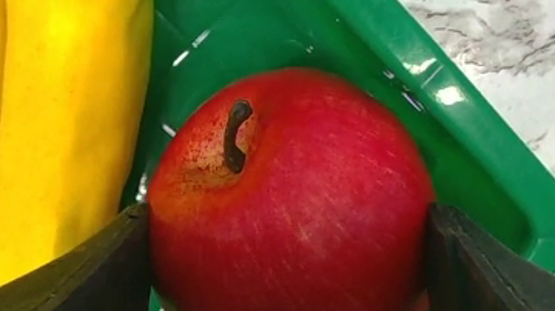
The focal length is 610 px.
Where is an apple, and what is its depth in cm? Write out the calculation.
Position in the image: (292, 190)
Endpoints: (151, 221), (424, 221)
Size in the image = 424 - 151 = 273 px
Actual size ≈ 6.0 cm
Distance from the camera = focal length · actual size / size in the image = 610 · 6.0 / 273 = 13.4 cm
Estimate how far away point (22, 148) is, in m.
0.152
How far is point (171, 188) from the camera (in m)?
0.133
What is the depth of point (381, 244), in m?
0.127
